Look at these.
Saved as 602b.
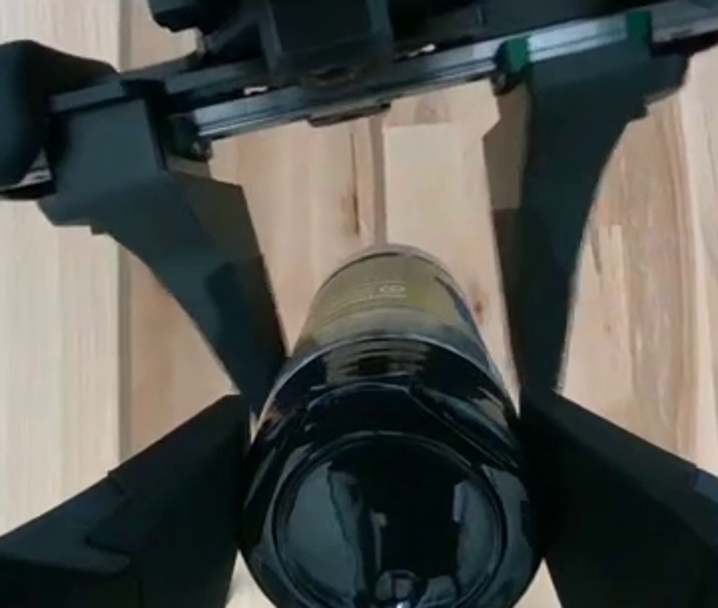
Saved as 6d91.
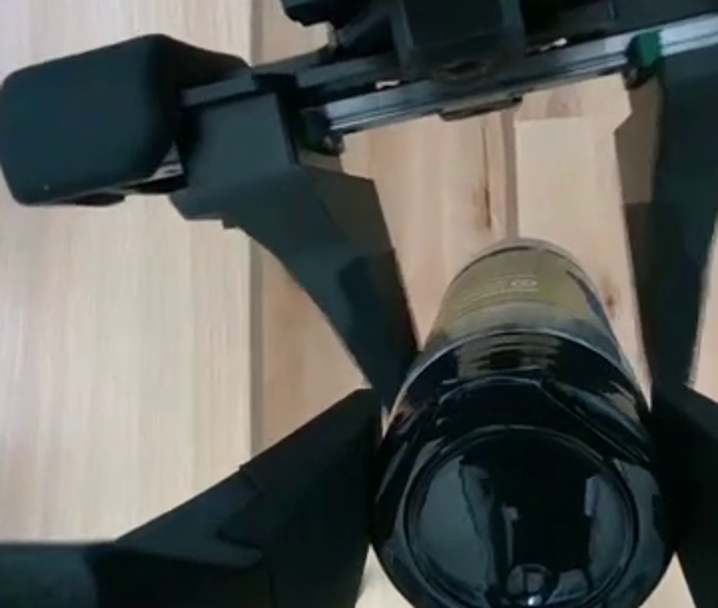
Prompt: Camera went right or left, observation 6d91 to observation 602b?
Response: right

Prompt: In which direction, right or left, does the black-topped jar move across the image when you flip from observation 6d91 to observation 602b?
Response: left

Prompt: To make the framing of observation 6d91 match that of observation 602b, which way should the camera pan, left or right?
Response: right

